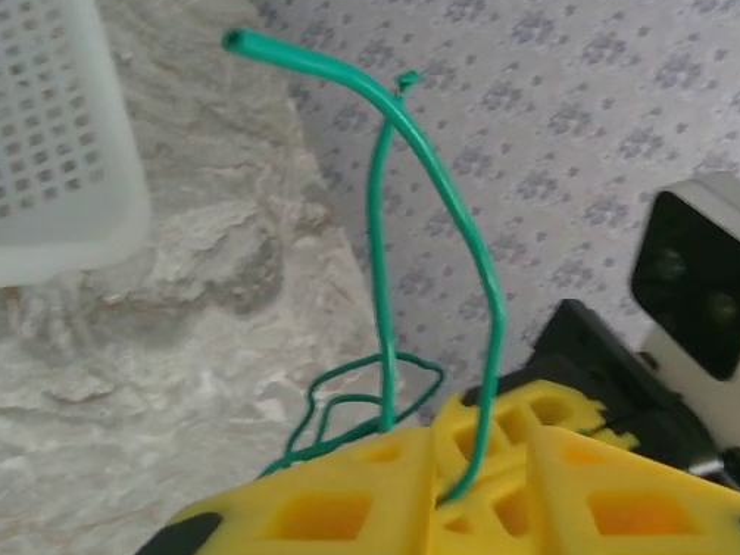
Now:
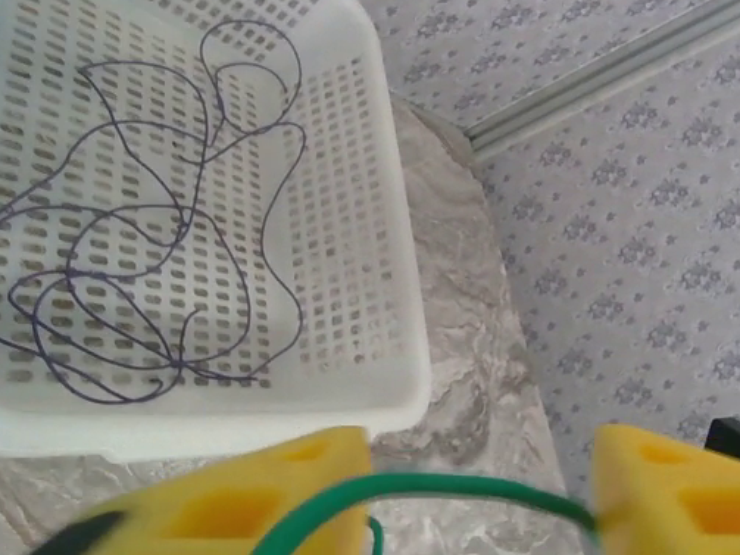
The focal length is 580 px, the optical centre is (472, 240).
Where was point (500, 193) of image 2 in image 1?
[284, 19]
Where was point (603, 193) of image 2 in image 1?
[398, 12]
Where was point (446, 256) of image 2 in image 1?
[209, 87]
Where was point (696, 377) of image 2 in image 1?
[502, 200]
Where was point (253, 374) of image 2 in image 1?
out of view
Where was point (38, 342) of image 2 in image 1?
out of view
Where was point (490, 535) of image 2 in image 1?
[292, 378]
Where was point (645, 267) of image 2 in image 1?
[446, 91]
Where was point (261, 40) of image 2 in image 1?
out of view
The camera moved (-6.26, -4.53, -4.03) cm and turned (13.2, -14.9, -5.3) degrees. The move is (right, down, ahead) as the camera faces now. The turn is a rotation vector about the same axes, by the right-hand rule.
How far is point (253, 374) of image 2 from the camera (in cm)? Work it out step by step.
Match in image 1: out of view, so can't triangulate
Estimated depth ~ 38.3 cm
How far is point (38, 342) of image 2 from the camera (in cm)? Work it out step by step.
Match in image 1: out of view, so can't triangulate
Estimated depth ~ 28.2 cm
